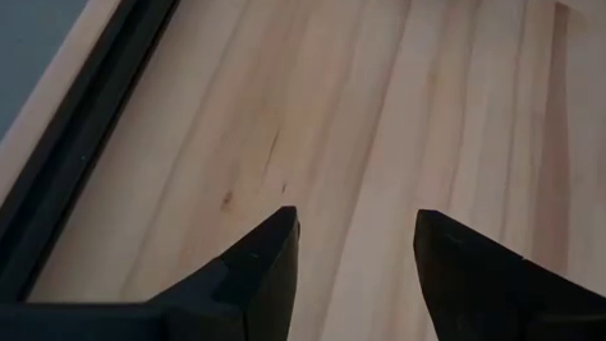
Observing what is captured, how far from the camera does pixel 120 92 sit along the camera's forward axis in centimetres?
20.6

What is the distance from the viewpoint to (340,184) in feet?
0.75

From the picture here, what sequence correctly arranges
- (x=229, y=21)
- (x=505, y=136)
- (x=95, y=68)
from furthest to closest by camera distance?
(x=505, y=136) > (x=229, y=21) > (x=95, y=68)

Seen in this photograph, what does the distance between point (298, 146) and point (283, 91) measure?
3.3 centimetres

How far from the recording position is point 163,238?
0.661 feet

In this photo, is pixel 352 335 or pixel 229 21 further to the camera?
pixel 229 21

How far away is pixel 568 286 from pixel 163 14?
223 mm

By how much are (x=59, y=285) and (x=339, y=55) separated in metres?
0.19

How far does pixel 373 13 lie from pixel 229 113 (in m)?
0.12

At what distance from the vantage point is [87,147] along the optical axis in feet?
0.64

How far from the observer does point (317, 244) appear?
218 millimetres

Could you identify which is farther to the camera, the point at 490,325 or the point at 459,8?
the point at 459,8

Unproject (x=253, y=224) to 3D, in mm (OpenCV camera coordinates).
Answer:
(-25, 27, 213)

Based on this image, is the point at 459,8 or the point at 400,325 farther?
the point at 459,8

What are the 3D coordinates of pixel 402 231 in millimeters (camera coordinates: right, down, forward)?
(56, 34, 232)

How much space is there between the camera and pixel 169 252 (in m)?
0.20

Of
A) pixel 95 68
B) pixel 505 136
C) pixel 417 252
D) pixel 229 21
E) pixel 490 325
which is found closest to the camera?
pixel 490 325

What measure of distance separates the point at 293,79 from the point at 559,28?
22.1 cm

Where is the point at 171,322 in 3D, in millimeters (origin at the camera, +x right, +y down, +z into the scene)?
(-11, 13, 37)

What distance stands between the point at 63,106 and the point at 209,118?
6.6 centimetres

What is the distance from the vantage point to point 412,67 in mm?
262

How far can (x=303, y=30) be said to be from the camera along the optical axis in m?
0.25

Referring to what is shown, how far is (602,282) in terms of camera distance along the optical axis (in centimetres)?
25.5
